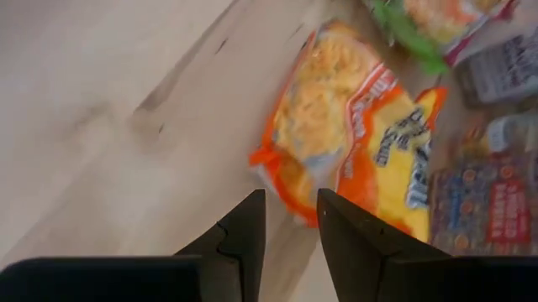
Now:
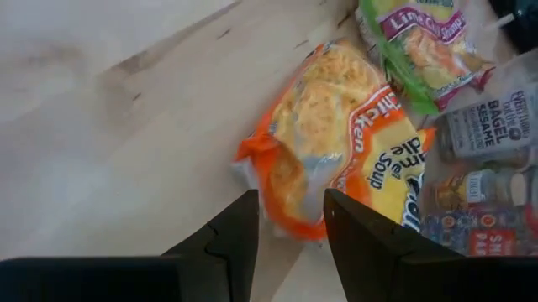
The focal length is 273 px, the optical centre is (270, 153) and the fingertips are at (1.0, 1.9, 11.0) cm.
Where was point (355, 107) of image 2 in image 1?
[349, 97]
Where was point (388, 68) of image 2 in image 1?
[391, 31]
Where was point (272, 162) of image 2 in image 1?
[279, 165]
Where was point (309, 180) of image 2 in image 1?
[313, 175]
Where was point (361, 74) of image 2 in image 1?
[352, 60]
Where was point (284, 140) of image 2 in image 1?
[285, 146]
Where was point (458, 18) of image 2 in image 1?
out of view
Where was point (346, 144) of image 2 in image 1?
[345, 134]
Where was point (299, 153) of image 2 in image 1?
[299, 155]
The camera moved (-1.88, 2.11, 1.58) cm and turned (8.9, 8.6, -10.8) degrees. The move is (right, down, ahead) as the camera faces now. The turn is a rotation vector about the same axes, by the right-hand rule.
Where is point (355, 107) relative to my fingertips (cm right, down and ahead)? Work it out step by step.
Same point in image 1: (349, 97)
Lens distortion: small
Corrected for the turn = (349, 97) rotated by (-8.9, -8.6, 10.8) degrees = (310, 152)
Parallax in x = 310 - 355 = -45 px
Pixels from centre = 310 - 270 = 40 px
Depth = (focal length * move right - pixels from centre * move ahead) / parallax = (273 * (-1.88) - 40 * 1.58) / (-45) = (-513.24 - 63.2) / (-45) = -576.44 / (-45) = 12.8 cm
Right of the camera = (x - centre x) * depth / focal length = (355 - 270) * 12.8 / 273 = 4.0 cm
Down from the camera = (y - centre y) * depth / focal length = (107 - 153) * 12.8 / 273 = -2.2 cm
From the fingertips = (right, down, depth) - fingertips = (4.0, -2.2, 12.8) - (1.0, 1.9, 11.0) = (3.0, -4.1, 1.8) cm
Would closing now pinch that exact spot? no
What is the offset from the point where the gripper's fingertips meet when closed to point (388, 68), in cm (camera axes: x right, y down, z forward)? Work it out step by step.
Same point in image 1: (391, 31)
Lens distortion: small
Corrected for the turn = (391, 31) rotated by (-8.9, -8.6, 10.8) degrees = (355, 102)
Parallax in y = 102 - 68 = 34 px
Pixels from centre = 102 - 153 = -51 px
Depth = (focal length * move down - pixels from centre * move ahead) / parallax = (273 * 2.11 - (-51) * 1.58) / 34 = (576.03 - (-80.58)) / 34 = 656.61 / 34 = 19.3 cm
Right of the camera = (x - centre x) * depth / focal length = (388 - 270) * 19.3 / 273 = 8.3 cm
Down from the camera = (y - centre y) * depth / focal length = (68 - 153) * 19.3 / 273 = -6.0 cm
From the fingertips = (right, down, depth) - fingertips = (8.3, -6.0, 19.3) - (1.0, 1.9, 11.0) = (7.3, -7.9, 8.3) cm
Would closing now pinch that exact spot? no
